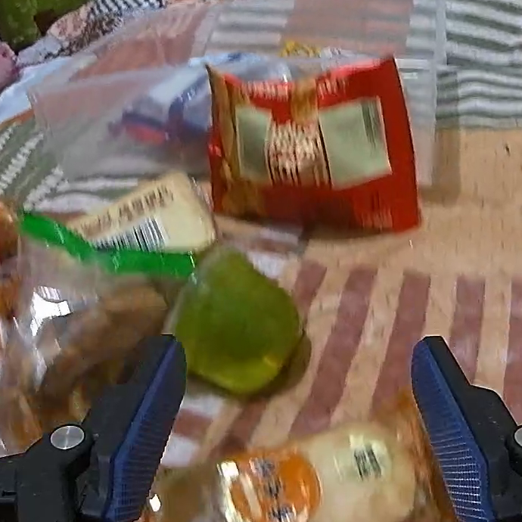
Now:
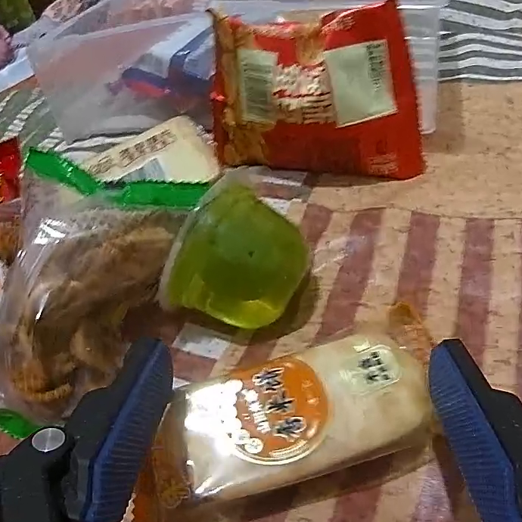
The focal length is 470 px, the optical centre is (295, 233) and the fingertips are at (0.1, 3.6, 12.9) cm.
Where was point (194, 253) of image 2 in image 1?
[188, 319]
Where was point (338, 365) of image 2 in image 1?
[332, 456]
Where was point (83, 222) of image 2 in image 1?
[78, 289]
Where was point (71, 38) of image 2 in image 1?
[70, 80]
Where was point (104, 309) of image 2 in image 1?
[101, 367]
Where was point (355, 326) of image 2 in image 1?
[345, 392]
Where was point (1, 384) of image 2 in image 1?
[5, 441]
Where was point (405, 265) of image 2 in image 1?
[395, 327]
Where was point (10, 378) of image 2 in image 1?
[13, 437]
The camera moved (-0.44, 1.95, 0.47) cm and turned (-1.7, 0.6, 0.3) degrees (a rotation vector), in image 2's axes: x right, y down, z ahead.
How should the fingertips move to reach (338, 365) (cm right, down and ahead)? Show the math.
In image 1: (332, 456)
Lens distortion: too large to triangulate
Estimated depth ≈ 12.3 cm
Right of the camera ≈ 1.2 cm
Down from the camera ≈ 3.6 cm
Offset = (right, down, depth) - fingertips = (1.2, 3.6, 12.3) - (0.1, 3.6, 12.9) = (1.1, 0.0, -0.6) cm
Between the fingers? yes
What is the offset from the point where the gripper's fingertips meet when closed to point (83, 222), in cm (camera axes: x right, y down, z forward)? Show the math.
In image 1: (78, 289)
Lens distortion: too large to triangulate
Estimated depth ≈ 14.2 cm
Right of the camera ≈ -6.9 cm
Down from the camera ≈ -0.4 cm
Offset = (right, down, depth) - fingertips = (-6.9, -0.4, 14.2) - (0.1, 3.6, 12.9) = (-7.0, -4.0, 1.3) cm
Between the fingers? no
